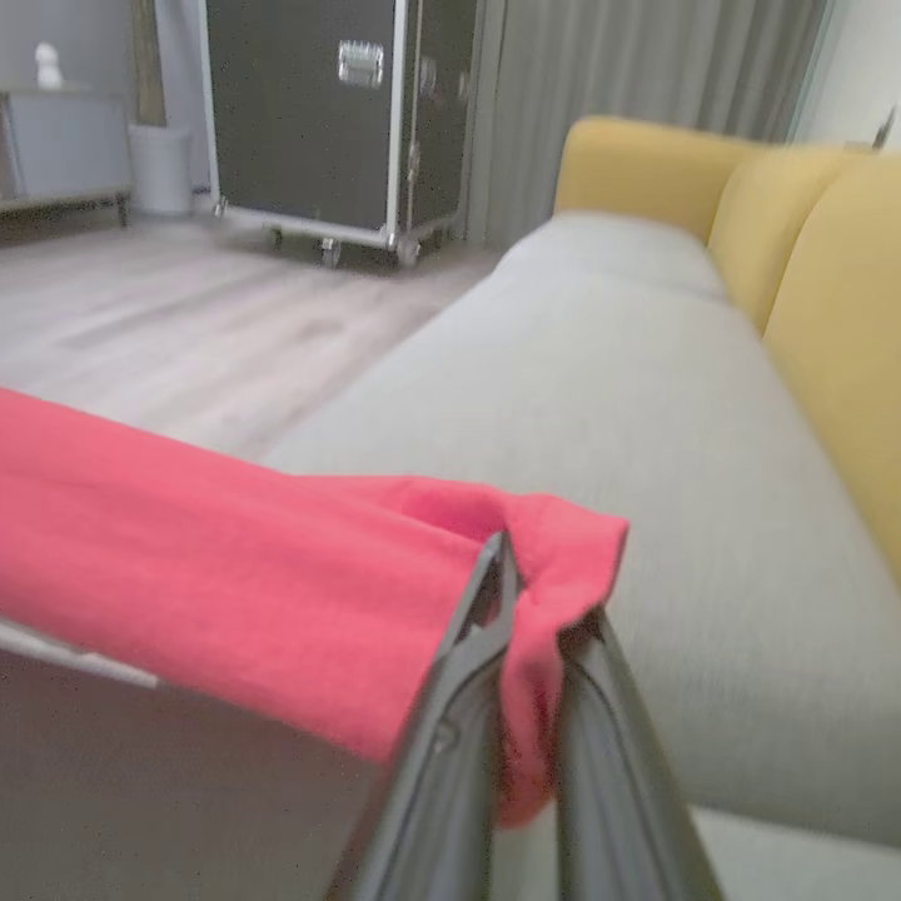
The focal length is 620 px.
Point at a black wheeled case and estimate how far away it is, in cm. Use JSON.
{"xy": [335, 73], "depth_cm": 202.8}
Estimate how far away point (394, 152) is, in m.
2.122
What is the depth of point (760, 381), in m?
0.839
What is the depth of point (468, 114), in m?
2.840
